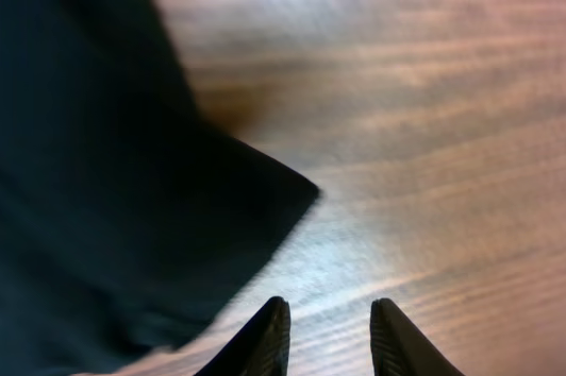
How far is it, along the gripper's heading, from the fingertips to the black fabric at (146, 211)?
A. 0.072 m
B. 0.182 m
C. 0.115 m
A.
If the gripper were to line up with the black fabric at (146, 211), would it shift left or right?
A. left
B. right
A.
